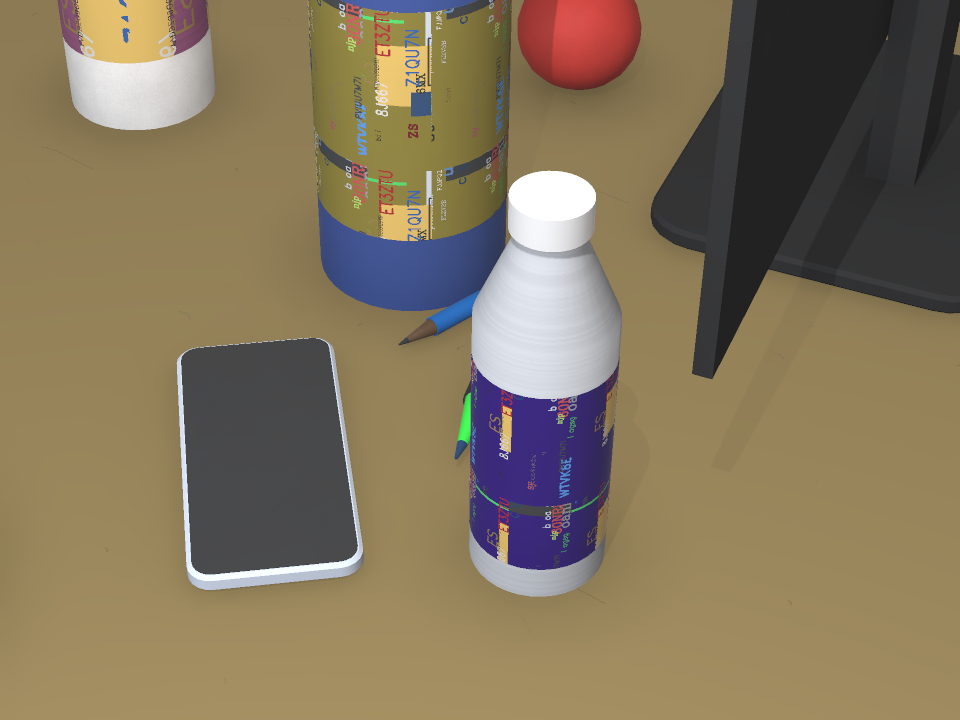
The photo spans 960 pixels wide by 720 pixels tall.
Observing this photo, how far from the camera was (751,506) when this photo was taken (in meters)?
0.779

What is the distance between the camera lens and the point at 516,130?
3.257 feet

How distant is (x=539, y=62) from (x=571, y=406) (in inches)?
14.36

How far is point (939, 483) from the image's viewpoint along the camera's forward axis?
0.791 m

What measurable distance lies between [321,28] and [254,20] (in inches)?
11.24

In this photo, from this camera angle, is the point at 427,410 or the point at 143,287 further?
the point at 143,287

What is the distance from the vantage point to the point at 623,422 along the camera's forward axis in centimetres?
81.8

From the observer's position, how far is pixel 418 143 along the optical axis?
2.679 feet

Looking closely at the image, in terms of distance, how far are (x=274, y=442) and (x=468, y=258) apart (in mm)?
136

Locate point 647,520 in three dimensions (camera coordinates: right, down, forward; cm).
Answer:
(6.8, 6.5, 77.2)

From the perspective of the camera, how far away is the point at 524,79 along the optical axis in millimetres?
1032

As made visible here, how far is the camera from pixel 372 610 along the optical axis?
733 mm

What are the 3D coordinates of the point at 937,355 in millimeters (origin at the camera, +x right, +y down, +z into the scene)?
(206, -2, 855)

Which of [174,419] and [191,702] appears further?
[174,419]

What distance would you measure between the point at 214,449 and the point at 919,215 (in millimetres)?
365

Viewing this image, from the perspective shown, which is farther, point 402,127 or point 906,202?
point 906,202

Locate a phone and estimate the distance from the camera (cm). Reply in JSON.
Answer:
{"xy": [265, 465], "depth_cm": 78.2}

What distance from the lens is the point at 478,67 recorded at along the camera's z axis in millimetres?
806
